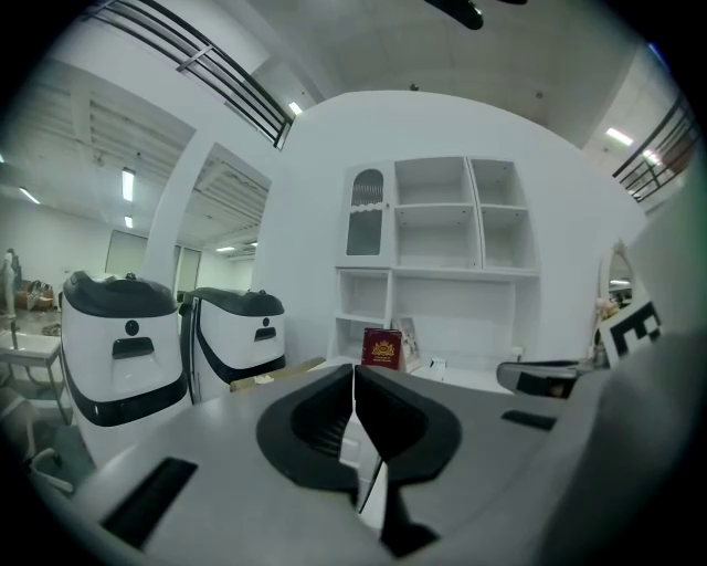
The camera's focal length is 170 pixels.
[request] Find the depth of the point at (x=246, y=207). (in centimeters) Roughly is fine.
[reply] Approximately 274 cm
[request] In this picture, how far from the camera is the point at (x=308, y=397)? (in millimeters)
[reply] Approximately 66 mm
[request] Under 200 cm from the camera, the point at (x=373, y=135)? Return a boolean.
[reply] True
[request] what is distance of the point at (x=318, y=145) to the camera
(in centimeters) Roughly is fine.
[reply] Approximately 150 cm
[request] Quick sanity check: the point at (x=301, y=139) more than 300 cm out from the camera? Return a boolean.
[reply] False
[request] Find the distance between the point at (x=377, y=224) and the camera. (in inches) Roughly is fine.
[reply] Approximately 33 in
